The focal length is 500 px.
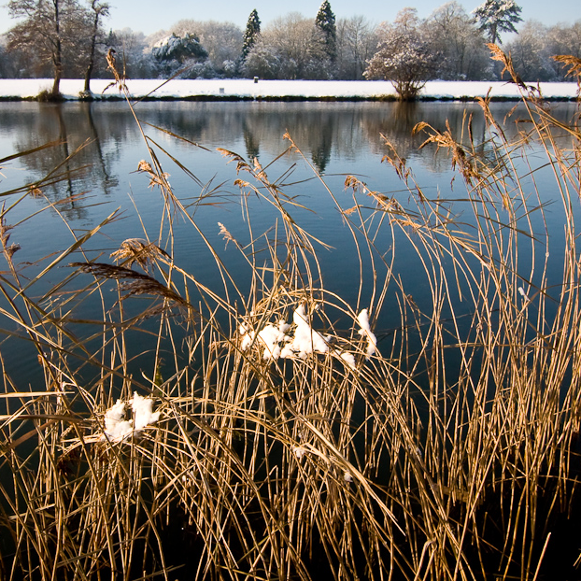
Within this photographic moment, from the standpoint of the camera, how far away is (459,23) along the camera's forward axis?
37.1m

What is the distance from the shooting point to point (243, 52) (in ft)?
120

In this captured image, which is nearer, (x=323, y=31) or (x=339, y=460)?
(x=339, y=460)

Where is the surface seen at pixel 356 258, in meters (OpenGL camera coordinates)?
(0.65, 0.32, -4.97)

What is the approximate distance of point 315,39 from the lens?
3533 cm

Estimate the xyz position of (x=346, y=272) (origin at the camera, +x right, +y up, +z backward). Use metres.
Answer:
(0.51, 0.17, -4.63)

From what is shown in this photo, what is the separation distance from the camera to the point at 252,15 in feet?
132

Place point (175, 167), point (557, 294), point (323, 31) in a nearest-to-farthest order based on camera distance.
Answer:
point (557, 294)
point (175, 167)
point (323, 31)

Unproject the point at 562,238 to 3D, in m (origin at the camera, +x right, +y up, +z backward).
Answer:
(2.91, 0.56, -5.48)

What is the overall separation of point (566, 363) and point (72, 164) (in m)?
9.17

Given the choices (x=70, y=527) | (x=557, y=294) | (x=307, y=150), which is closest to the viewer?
(x=70, y=527)

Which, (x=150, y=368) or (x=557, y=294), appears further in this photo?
(x=557, y=294)

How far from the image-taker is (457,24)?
37.0m

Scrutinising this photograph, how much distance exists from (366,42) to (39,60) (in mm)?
27268

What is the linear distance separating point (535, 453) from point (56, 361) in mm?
1968

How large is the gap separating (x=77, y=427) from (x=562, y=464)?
1.90 meters

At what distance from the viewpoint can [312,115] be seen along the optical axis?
18.4 m

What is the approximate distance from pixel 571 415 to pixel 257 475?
1.29 metres

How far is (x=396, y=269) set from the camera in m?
4.71

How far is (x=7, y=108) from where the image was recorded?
60.7 feet

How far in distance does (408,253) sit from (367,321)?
410cm

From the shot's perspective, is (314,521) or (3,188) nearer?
(314,521)

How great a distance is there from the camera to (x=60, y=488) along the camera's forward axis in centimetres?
117
